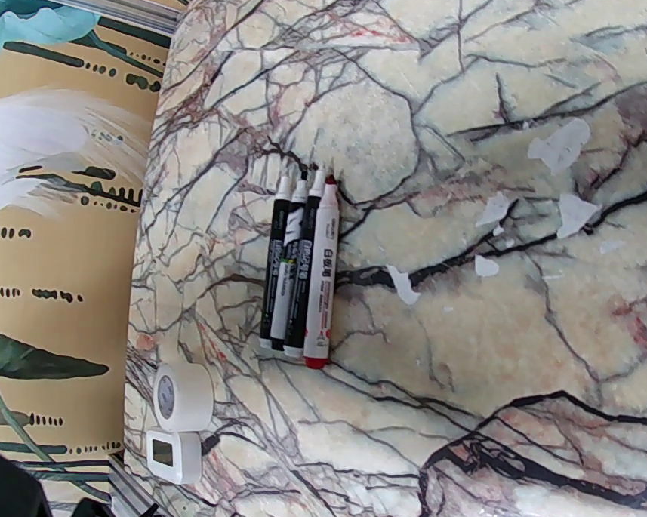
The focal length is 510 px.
how far apart the veined marble table at <501, 332> and point <337, 407>
[1] 0.066m [2] 0.130m
-> 2
Find the distance between the veined marble table at <501, 332> and the camera.
[1] 0.241m [2] 0.354m
-> 1
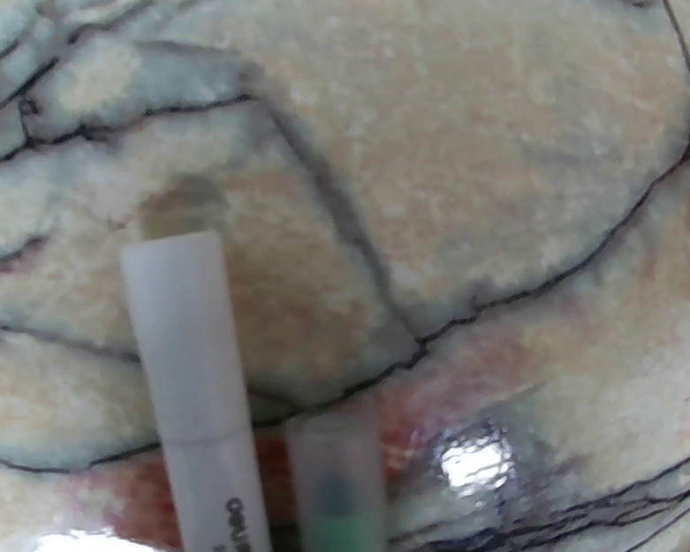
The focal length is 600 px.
how far apart the white marker at <228, 486> and point <82, 404>
-> 0.033m
Find the distance between point <181, 435> and the camera.
[1] 0.084m [2] 0.141m
-> 1
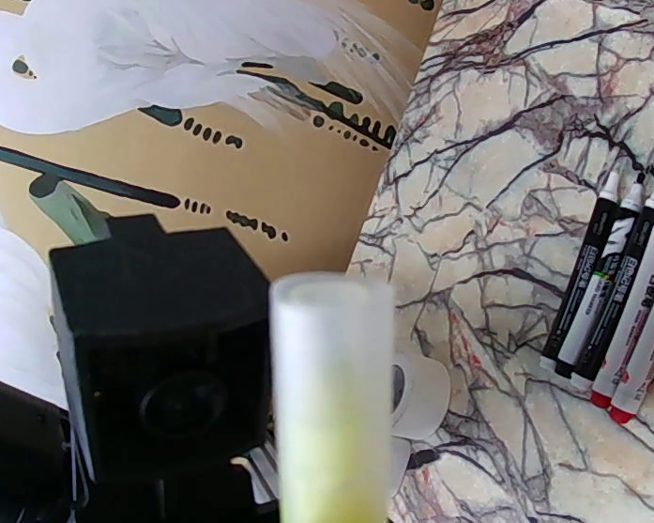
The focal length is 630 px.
how far apart point <542, 67> and the cream tape roll at <419, 394>
[1] 0.140m [2] 0.283m
-> 2
Find the distance between point <76, 333> and the camera.
[1] 0.145m [2] 0.103m
-> 2
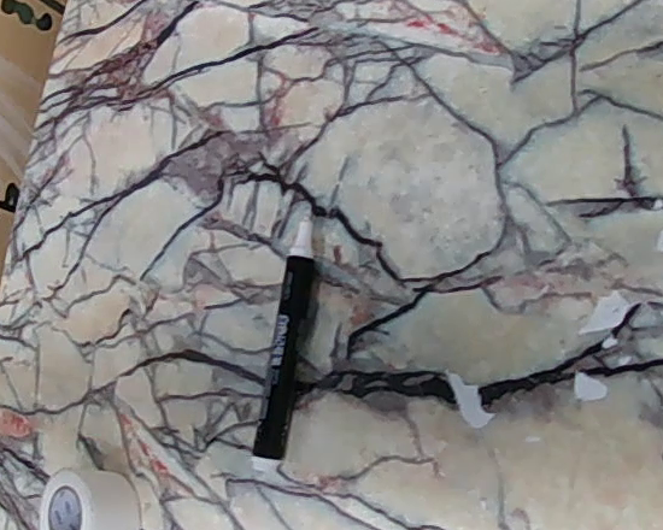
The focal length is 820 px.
how far apart point <144, 430> and point <259, 410>
[1] 0.104m [2] 0.048m
-> 1
Find the distance between point <350, 260> and the camera.
[1] 0.709m [2] 2.088m [3] 0.413m [4] 1.217m
-> 3
